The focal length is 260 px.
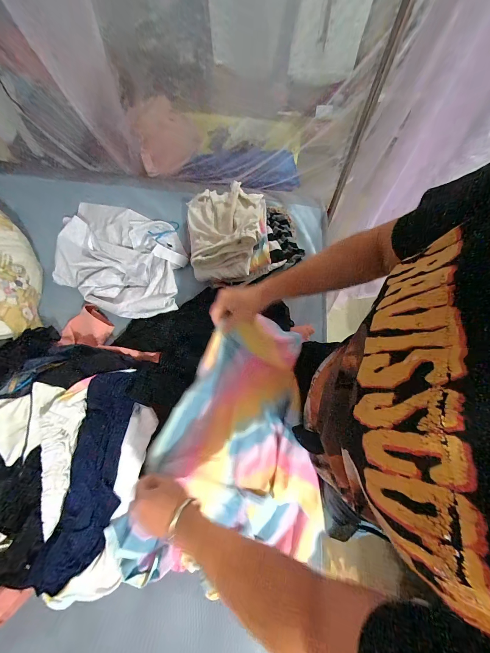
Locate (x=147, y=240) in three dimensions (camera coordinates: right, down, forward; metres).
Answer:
(-0.321, -0.282, 0.853)

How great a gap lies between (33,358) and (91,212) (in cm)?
56.3

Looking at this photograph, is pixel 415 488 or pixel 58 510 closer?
pixel 415 488

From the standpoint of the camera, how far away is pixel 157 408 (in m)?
0.586

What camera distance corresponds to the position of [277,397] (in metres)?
0.524

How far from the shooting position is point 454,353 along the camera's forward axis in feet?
0.553

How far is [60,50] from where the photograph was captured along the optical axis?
77.6 cm

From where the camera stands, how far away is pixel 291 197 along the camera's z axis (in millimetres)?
962

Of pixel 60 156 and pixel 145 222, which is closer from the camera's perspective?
pixel 145 222

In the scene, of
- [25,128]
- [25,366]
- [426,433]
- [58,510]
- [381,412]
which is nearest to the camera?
[426,433]

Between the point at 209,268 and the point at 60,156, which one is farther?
the point at 60,156

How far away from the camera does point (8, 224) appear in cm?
74.7

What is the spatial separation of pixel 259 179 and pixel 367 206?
428 mm

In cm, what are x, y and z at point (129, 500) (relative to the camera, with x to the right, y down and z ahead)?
(-23.0, 34.7, 51.5)

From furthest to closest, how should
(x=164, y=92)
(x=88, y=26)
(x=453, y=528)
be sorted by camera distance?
1. (x=164, y=92)
2. (x=88, y=26)
3. (x=453, y=528)

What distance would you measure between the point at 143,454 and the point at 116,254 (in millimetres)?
575

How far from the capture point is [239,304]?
1.516 feet

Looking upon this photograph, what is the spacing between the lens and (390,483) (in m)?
0.165

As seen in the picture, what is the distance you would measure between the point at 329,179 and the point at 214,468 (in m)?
1.079

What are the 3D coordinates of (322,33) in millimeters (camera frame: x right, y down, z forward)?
(332, -1264, 1116)

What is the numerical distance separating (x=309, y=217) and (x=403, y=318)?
0.824 metres

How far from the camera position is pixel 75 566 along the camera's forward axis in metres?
0.482

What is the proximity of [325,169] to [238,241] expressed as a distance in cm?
58.2
